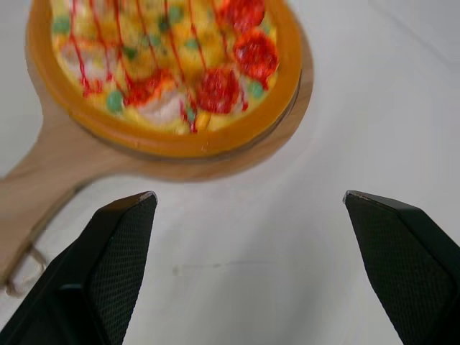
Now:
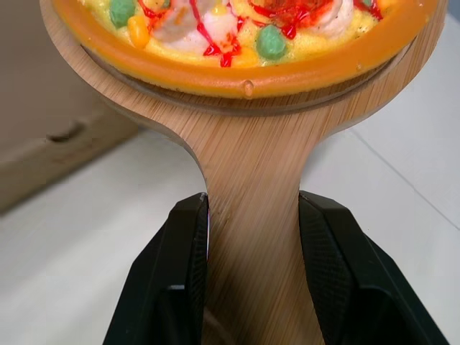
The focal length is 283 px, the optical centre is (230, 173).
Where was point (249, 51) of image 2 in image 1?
moved
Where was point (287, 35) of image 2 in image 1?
moved
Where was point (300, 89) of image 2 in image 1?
moved
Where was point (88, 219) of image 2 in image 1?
out of view
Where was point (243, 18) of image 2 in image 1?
moved
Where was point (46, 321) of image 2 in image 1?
out of view
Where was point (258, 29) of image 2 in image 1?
moved
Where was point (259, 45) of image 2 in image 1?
moved
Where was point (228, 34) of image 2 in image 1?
moved
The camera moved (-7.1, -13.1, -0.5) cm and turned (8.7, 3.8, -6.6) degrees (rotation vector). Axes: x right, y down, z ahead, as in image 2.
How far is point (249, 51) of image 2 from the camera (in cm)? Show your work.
Same point in image 1: it moved, so can't triangulate
Depth by eye ≈ 9.7 cm
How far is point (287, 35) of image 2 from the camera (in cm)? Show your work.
Same point in image 1: it moved, so can't triangulate
Depth by eye ≈ 9.7 cm
